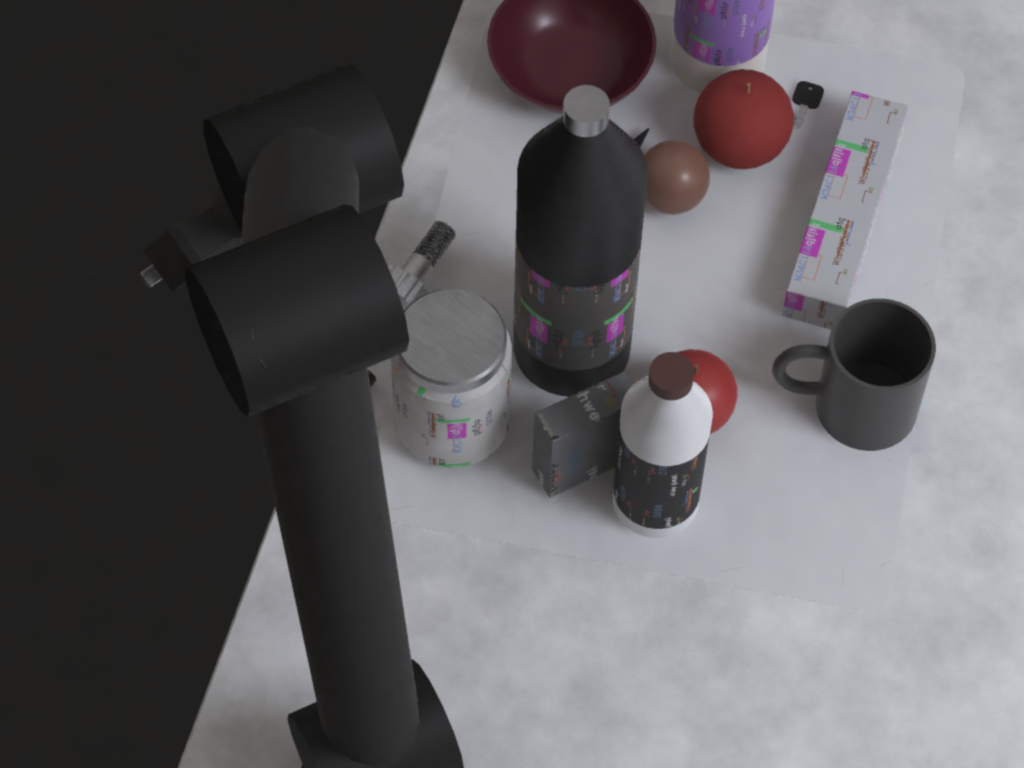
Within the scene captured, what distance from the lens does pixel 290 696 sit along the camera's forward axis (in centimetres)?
188.1

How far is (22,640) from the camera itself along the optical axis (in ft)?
8.453

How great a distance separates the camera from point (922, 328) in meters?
1.934

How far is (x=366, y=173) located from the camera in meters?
1.516

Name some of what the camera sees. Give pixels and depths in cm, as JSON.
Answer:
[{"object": "key", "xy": [806, 99], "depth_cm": 213.1}, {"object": "ball", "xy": [675, 177], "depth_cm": 203.4}]

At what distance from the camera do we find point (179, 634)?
101.62 inches

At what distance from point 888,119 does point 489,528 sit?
45.3 cm

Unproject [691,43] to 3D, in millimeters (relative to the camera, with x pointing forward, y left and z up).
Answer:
(2091, -139, 263)

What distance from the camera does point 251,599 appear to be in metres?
1.917

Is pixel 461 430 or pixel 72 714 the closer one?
pixel 461 430

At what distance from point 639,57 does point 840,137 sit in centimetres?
17.5

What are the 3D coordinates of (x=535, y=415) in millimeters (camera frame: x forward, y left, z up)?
(1895, -16, -22)

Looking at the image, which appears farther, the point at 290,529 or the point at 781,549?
the point at 781,549

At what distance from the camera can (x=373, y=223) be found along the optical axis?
281.2cm

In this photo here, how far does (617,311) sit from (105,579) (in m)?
0.871

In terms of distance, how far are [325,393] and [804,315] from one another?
70.8 cm

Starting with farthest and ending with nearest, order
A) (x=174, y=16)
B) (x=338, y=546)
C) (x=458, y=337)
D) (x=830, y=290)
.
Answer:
(x=174, y=16)
(x=830, y=290)
(x=458, y=337)
(x=338, y=546)

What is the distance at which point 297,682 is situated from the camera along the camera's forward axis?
1.886 m
